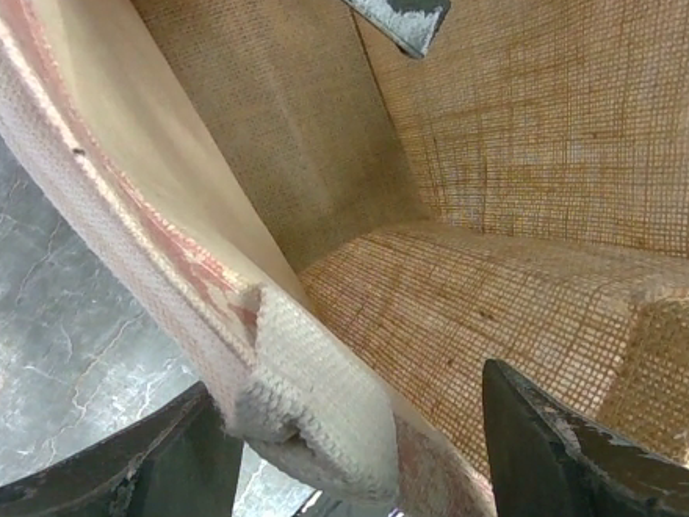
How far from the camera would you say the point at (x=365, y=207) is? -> I'd say 35.8 centimetres.
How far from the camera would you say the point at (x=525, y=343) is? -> I'd say 17.5 centimetres.
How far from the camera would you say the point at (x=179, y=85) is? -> I'd say 29.6 centimetres.
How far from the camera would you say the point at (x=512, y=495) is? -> I'd say 11.2 centimetres.
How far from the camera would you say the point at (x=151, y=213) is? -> I'd say 9.5 centimetres.
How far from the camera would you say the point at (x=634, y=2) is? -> I'd say 20.4 centimetres.
